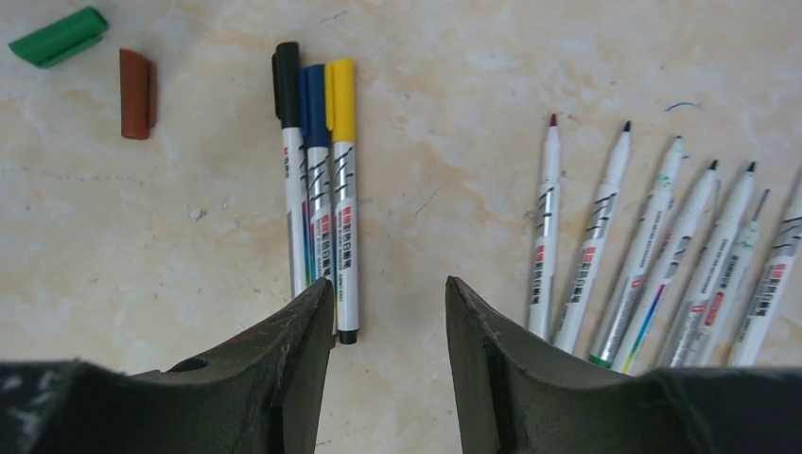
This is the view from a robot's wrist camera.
What's the spatial distance between the brown cap @ (137, 68) and the green cap @ (57, 42)?
(a) 8.2 cm
(b) 3.9 cm
(c) 1.8 cm
(d) 17.3 cm
Answer:
b
Determine the length of the brown cap @ (137, 68).
(a) 4.1 cm
(b) 34.2 cm
(c) 16.8 cm
(d) 8.3 cm
Answer:
a
How far from the camera would you say the yellow pen cap @ (340, 82) is?
(a) 19.8 cm
(b) 9.3 cm
Answer:
a
